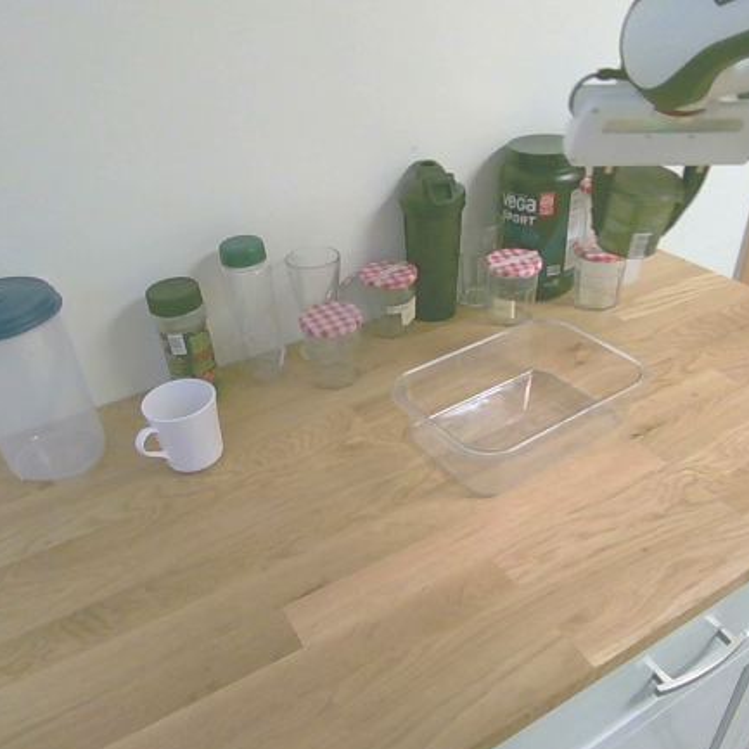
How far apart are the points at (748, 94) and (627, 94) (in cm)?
10.9
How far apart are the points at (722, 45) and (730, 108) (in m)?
0.23
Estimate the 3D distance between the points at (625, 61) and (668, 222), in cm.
29.2
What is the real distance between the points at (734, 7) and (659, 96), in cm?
8.2
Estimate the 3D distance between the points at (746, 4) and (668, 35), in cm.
6.0
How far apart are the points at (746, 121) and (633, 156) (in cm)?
10.8
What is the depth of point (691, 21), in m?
0.47
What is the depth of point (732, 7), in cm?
44.2
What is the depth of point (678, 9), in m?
0.47
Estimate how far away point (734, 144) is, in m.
0.69
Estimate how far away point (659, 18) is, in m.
0.49
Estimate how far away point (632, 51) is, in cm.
51.7
